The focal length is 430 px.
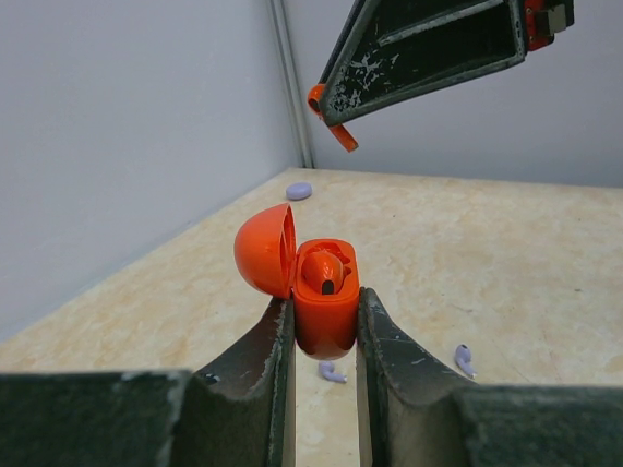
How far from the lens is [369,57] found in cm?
16.6

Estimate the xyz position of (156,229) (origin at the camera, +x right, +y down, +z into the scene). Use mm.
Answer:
(-266, -6, 743)

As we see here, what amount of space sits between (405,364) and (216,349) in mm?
420

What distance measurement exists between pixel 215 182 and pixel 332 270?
0.738 meters

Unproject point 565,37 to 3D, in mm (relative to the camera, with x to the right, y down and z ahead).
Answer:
(376, -290, 617)

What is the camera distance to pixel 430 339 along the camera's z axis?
1.381 feet

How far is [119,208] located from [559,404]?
727 millimetres

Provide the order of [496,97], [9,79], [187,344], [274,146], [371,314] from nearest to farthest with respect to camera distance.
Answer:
[371,314], [187,344], [9,79], [496,97], [274,146]

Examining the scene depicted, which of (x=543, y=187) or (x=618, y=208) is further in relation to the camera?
(x=543, y=187)

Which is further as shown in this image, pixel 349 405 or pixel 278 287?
pixel 349 405

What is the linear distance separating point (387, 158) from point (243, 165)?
0.980 ft

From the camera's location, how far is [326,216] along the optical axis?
0.723m

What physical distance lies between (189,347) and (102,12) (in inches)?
19.14

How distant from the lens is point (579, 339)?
38.2cm

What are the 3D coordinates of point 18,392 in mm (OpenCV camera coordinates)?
(-23, 13, 34)

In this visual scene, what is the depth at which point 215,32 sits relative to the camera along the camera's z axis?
0.773 meters

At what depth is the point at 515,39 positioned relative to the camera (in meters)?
0.155

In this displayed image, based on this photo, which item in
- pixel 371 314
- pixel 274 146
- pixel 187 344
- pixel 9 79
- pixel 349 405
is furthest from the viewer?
pixel 274 146

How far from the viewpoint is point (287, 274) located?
124 millimetres

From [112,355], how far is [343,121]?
0.444m

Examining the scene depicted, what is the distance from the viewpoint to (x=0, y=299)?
0.570m

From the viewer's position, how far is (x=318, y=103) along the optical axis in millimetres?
176

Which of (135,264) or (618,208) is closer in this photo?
(618,208)
